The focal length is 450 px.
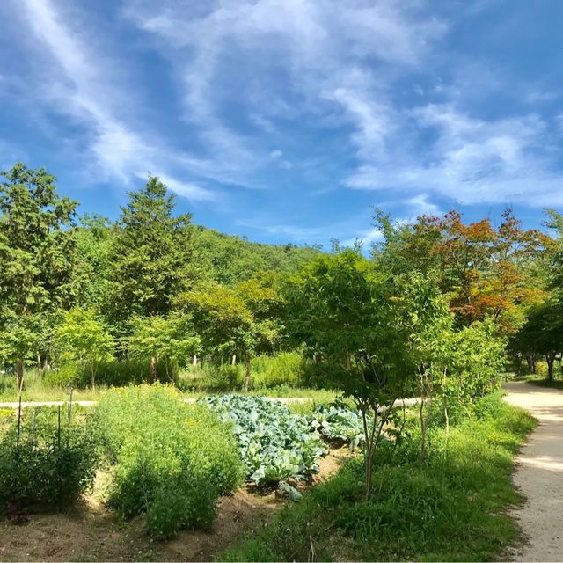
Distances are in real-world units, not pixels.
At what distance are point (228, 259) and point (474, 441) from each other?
46.0m

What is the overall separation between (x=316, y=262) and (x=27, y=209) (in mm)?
14077

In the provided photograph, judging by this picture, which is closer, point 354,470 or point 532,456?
point 354,470

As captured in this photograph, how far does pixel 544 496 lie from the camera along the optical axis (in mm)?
6195

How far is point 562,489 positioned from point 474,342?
3.39 meters

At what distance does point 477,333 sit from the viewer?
9812 millimetres

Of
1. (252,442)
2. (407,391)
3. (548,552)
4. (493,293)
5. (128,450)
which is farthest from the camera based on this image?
(493,293)

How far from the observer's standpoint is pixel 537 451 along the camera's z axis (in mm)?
9062

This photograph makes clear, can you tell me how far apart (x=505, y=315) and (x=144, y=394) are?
48.6ft

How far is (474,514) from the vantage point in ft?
16.9

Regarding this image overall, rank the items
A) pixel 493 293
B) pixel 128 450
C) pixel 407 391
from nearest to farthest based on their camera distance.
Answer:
pixel 407 391
pixel 128 450
pixel 493 293

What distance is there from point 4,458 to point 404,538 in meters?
4.80

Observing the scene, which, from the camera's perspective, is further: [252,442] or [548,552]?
[252,442]

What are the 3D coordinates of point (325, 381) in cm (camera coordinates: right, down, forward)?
(53, 120, 545)

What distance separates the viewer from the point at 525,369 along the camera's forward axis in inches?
1619

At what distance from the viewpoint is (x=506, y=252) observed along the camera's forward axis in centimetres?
1794

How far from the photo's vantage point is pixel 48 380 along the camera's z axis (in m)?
21.2

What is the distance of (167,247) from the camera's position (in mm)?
27422

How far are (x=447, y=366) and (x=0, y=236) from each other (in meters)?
20.4

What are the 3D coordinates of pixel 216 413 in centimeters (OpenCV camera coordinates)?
(-145, 296, 1016)

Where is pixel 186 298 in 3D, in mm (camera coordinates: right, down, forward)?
(-4675, 848, 22344)

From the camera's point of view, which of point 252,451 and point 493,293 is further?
point 493,293

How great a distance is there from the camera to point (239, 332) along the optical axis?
19.5 m
